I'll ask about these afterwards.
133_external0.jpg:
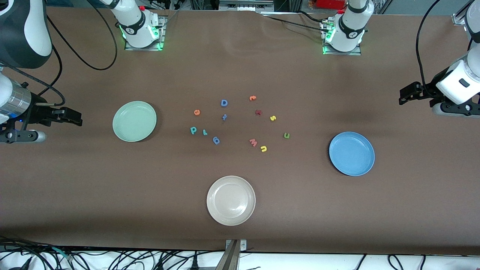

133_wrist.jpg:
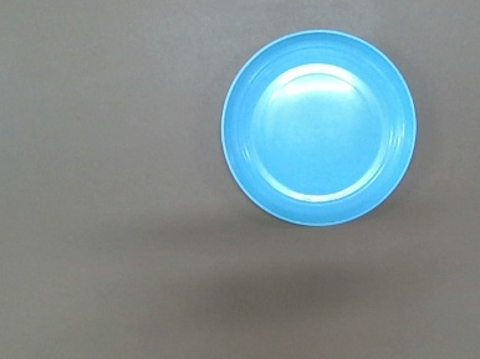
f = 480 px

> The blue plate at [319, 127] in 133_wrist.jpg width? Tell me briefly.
Probably around 19.9 centimetres.
